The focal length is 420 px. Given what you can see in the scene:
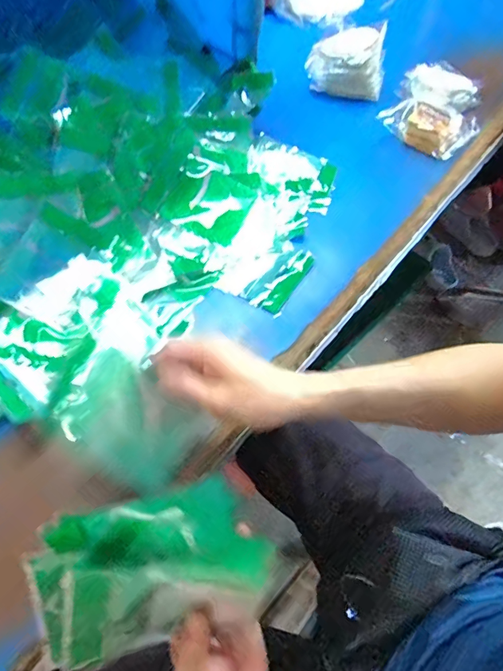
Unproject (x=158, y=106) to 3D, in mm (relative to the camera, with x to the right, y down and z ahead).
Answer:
(-130, -322, 589)

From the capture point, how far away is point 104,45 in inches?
23.82

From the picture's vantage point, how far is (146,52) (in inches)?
24.09

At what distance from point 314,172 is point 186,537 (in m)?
0.543

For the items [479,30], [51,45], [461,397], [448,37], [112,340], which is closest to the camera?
[461,397]

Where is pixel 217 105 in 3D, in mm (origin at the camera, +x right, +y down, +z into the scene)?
(-51, -345, 628)

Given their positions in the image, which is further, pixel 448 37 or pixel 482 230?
pixel 482 230

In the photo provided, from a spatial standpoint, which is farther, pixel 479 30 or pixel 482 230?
pixel 482 230

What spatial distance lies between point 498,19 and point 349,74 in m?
0.534

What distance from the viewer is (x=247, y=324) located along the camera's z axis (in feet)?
1.671

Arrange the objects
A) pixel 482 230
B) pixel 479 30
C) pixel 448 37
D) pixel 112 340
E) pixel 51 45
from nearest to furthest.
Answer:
1. pixel 112 340
2. pixel 51 45
3. pixel 479 30
4. pixel 448 37
5. pixel 482 230

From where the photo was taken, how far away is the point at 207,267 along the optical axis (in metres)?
0.541

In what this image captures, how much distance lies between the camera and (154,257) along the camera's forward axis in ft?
1.744

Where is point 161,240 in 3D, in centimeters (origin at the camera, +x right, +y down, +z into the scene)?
(-11.6, -12.2, 53.9)

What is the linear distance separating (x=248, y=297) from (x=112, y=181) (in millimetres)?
229

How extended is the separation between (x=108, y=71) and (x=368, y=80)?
446mm

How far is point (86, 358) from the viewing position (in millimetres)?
465

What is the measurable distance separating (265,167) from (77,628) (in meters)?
0.577

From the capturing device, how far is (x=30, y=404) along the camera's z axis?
42.2 cm

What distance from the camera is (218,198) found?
0.572 m

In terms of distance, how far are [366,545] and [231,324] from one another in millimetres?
300

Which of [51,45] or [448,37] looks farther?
[448,37]

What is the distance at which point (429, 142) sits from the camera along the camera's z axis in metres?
0.663
